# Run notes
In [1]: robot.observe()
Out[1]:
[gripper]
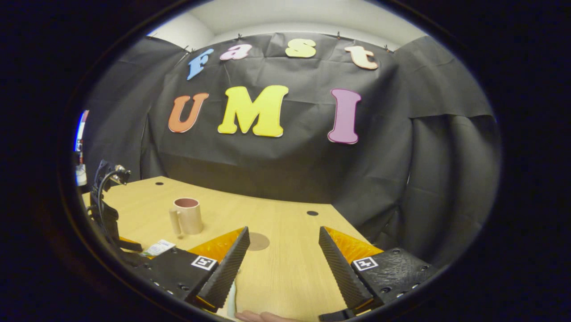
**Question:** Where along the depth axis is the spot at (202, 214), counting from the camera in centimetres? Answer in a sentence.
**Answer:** The spot at (202, 214) is at a depth of 44.2 cm.

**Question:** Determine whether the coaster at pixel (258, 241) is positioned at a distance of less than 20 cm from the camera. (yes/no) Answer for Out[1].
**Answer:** no

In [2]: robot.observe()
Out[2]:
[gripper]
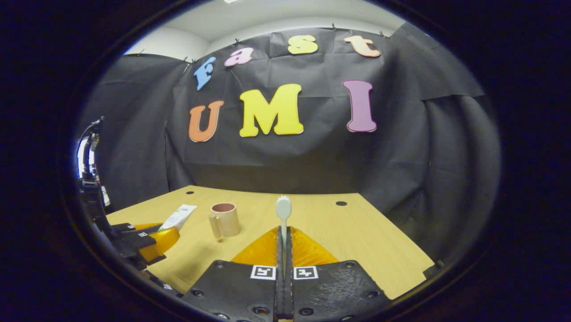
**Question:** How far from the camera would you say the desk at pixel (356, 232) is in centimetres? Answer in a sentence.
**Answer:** The z-distance from the camera to the desk at pixel (356, 232) is 37.9 cm.

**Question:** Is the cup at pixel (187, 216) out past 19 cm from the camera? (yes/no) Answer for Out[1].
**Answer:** yes

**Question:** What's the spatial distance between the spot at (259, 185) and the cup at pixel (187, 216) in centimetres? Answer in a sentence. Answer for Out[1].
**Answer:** The Euclidean distance from the spot at (259, 185) to the cup at pixel (187, 216) measures 44.4 cm.

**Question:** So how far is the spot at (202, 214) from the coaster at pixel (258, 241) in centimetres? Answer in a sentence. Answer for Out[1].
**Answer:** The straight-line distance between the spot at (202, 214) and the coaster at pixel (258, 241) is 25.4 cm.

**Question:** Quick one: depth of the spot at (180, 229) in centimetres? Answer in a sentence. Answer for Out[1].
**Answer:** Relative to the camera, the spot at (180, 229) sits at a depth of 27.8 cm.

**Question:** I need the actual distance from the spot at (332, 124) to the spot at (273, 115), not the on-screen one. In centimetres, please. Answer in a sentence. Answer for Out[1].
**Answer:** The distance from the spot at (332, 124) to the spot at (273, 115) is 29.4 cm.

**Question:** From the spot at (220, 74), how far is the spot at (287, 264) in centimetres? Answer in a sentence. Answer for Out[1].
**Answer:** Measured point to point, the spot at (220, 74) and the spot at (287, 264) are 114.8 cm apart.

